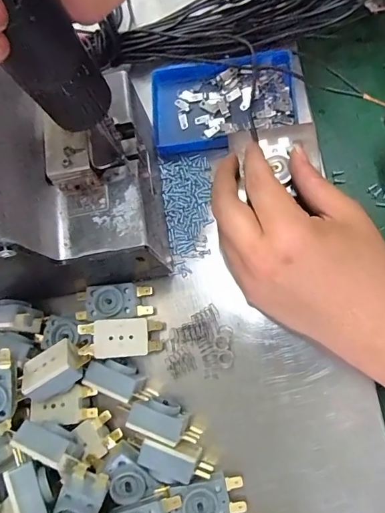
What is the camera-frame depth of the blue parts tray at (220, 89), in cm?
31.7
